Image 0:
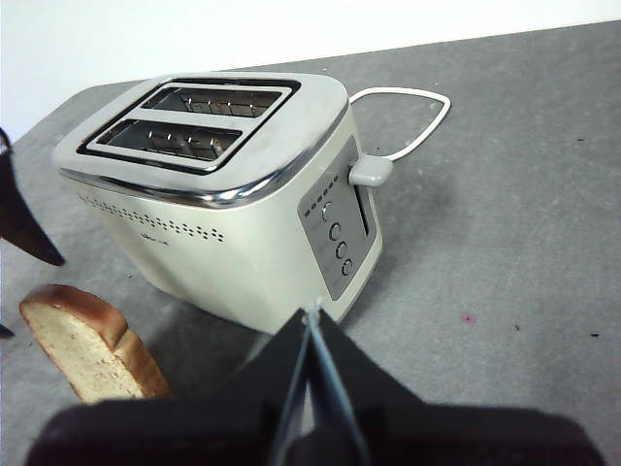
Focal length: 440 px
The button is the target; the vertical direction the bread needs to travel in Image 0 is up.
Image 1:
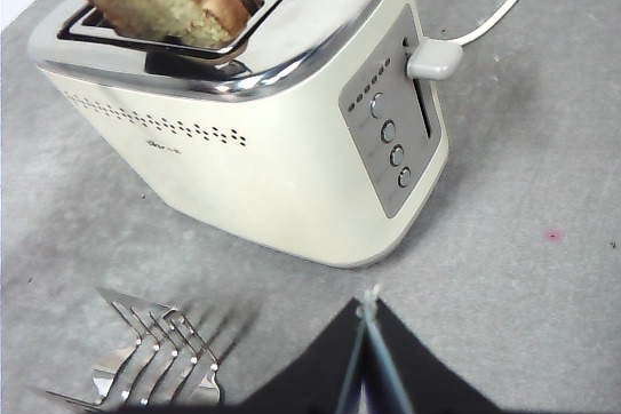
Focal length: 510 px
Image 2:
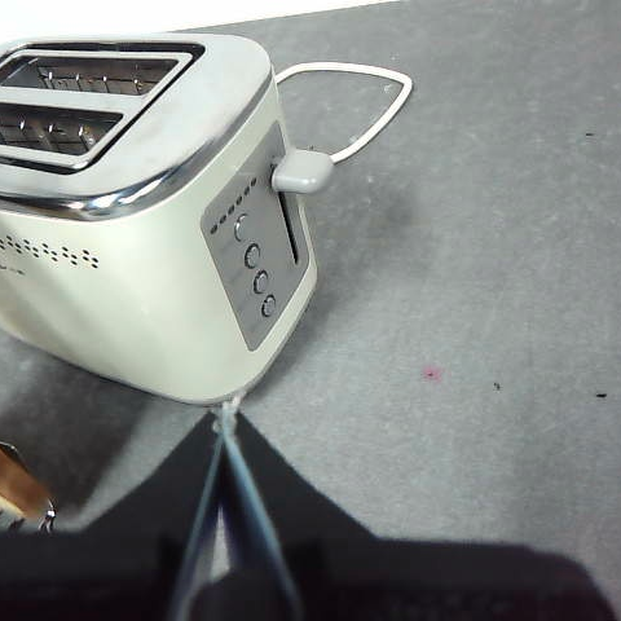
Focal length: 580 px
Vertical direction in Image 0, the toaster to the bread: down.
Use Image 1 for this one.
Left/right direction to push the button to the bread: left.
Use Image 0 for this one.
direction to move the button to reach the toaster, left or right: left
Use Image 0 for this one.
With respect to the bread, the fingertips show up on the right side of the frame.
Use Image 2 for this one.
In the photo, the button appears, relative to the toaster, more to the right.
